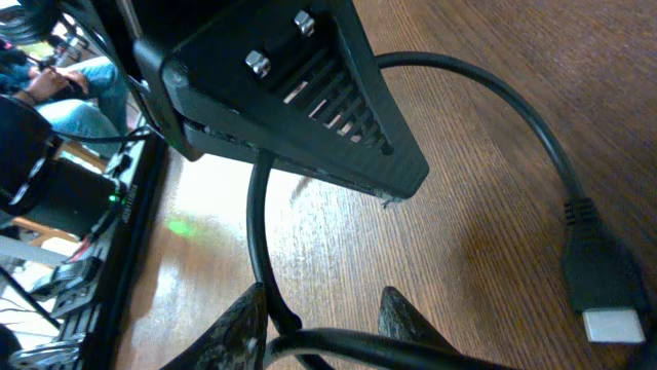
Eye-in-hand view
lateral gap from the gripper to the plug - 99 mm to the right
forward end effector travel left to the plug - 24 mm
